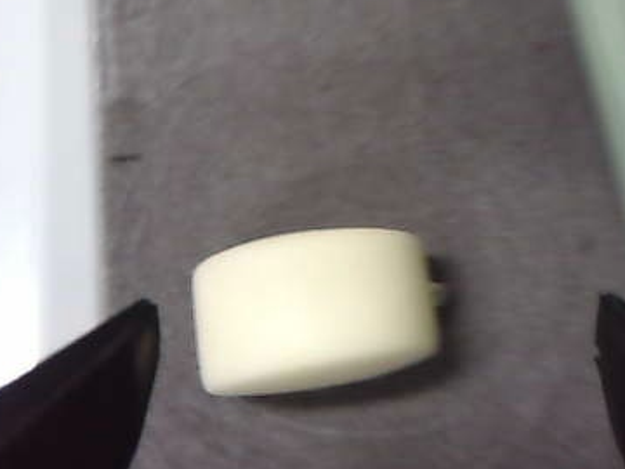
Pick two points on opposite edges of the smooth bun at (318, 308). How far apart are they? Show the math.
Real size ≈ 4.1 cm
Edges: (311, 230), (327, 389)
Size in the image = √((327 − 311)² + (389 − 230)²) = 160 px
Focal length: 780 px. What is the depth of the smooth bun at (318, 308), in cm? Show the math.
Depth = focal length × real size ÷ size in the image = 780 × 4.1 ÷ 160 = 20.0 cm
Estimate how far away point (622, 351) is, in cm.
10.8
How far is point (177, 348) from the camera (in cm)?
22.2
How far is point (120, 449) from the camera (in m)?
0.107
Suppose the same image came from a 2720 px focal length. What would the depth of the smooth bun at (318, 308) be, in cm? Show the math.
Depth = focal length × real size ÷ size in the image = 2720 × 4.1 ÷ 160 = 69.7 cm
